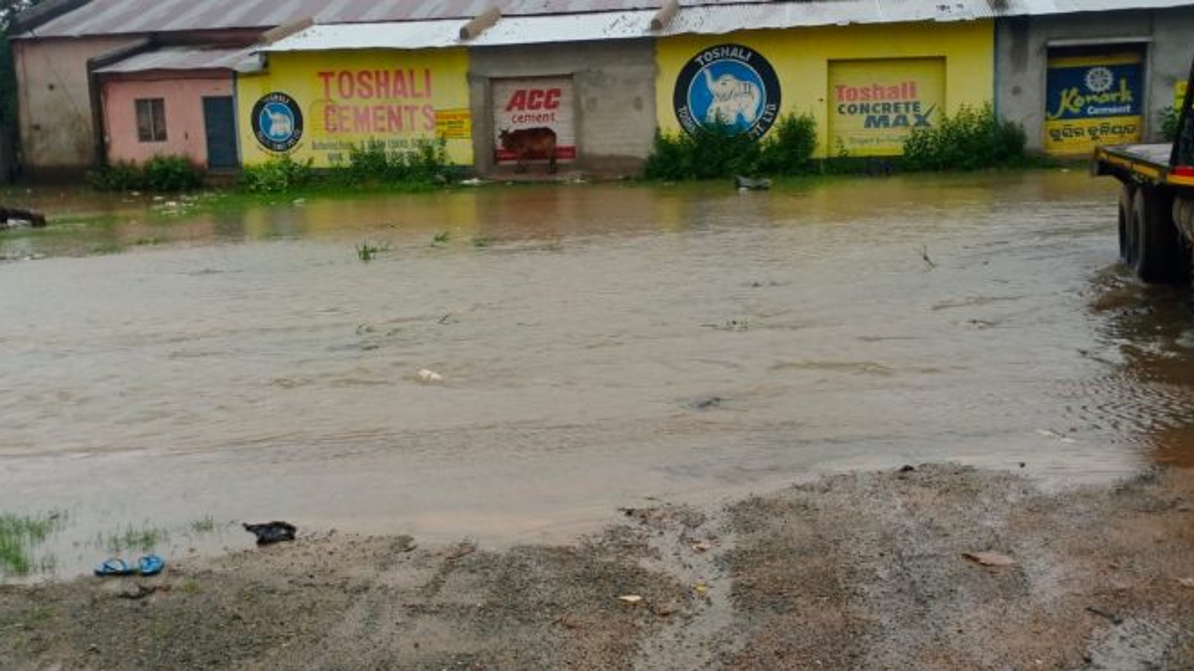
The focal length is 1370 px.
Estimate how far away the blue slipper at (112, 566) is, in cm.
533.2
